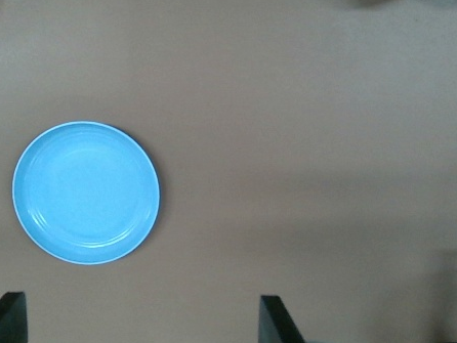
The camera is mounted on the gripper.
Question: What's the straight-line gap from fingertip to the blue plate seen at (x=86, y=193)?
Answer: ~15.9 in

